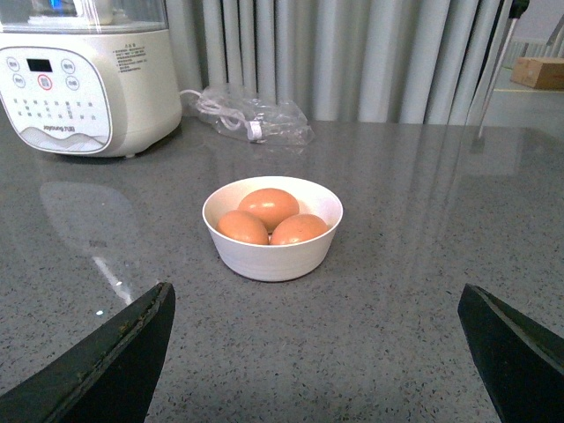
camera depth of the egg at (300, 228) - 0.28m
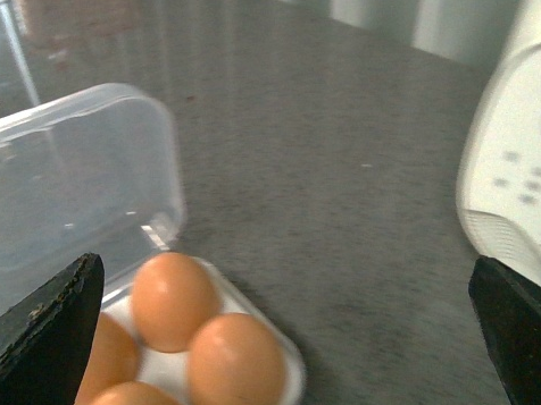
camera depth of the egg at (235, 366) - 0.17m
